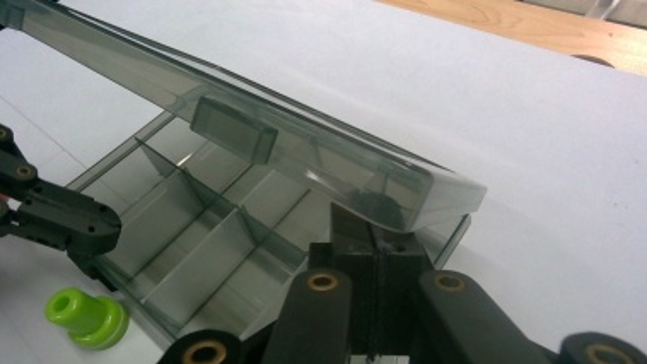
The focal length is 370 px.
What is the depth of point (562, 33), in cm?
34.6
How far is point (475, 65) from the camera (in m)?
0.30
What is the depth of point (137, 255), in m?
0.22
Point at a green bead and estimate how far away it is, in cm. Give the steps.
Pixel: (93, 317)
Endpoints: (49, 299), (121, 335)
Apparent size = sqrt((121 - 49)^2 + (335 - 299)^2) = 80 px
Physical size ≈ 3.9 cm
Distance = focal length * physical size / apparent size = 370 * 3.9 / 80 = 18.0 cm
